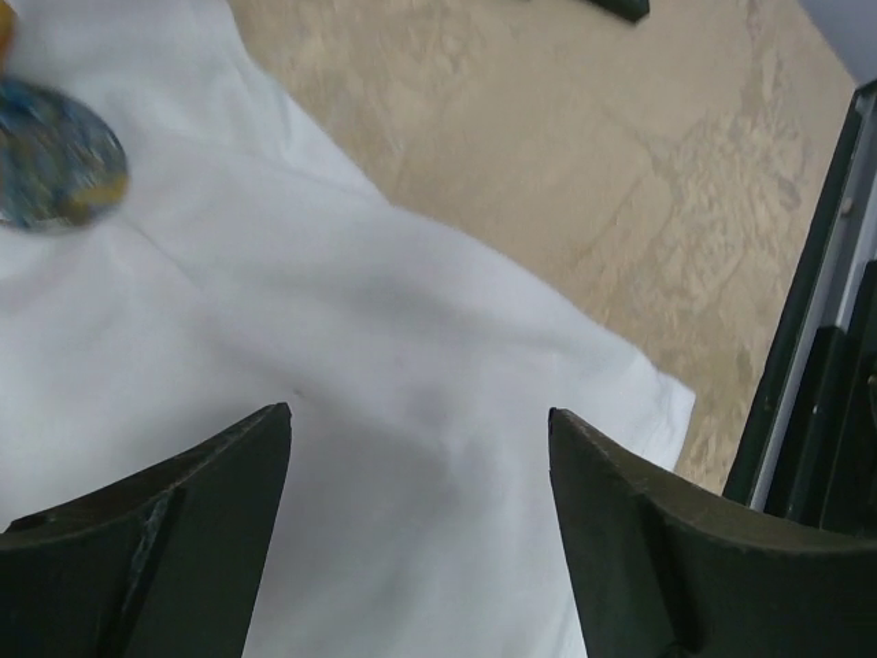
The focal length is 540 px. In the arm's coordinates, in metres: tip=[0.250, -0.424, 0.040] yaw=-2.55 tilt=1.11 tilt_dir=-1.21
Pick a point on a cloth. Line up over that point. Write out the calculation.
Cloth: pixel (251, 280)
Spot straight below the gripper: (381, 426)
Error right in the image ≈ -0.044 m
Error up in the image ≈ 0.043 m
Image right, in the arm's axes = (cos(yaw), sin(yaw)) = (cos(-2.55), sin(-2.55)) = (-0.830, -0.558)
Image up, in the arm's axes = (-sin(yaw), cos(yaw)) = (0.558, -0.830)
Move = error right × image right + error up × image up = -0.044 × (-0.830, -0.558) + 0.043 × (0.558, -0.830) = (0.061, -0.011) m
Goal = tip + move = (0.250, -0.424) + (0.061, -0.011) = (0.311, -0.435) m
Length of the move = √(0.061² + (-0.011)²) = 0.062 m
Lined up already (within 0.02 m)? 0.062 ≥ 0.02, so no
